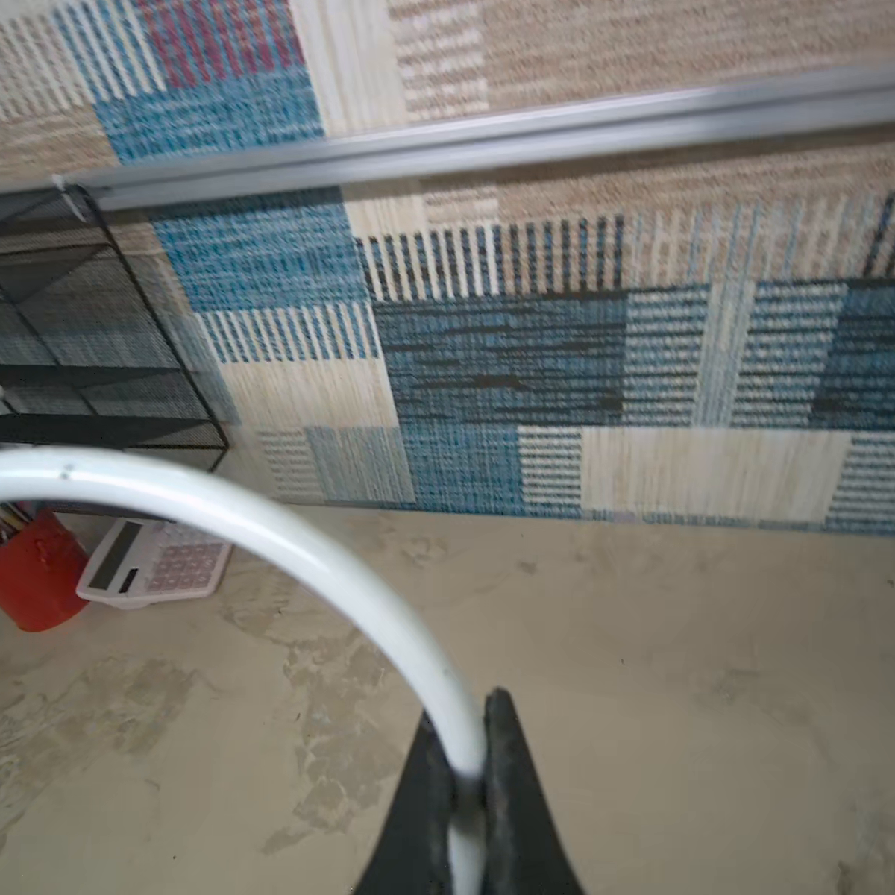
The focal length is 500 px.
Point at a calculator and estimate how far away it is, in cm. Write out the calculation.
Location: (157, 561)
Endpoints: (94, 553), (217, 581)
Apparent span = sqrt((217 - 94)**2 + (581 - 553)**2) = 126 px
Physical span ~ 15.6 cm
Depth = focal length * physical span / apparent span = 500 * 15.6 / 126 = 61.9 cm
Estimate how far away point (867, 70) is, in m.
0.323
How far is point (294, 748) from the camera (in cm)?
43.6
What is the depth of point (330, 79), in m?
0.403
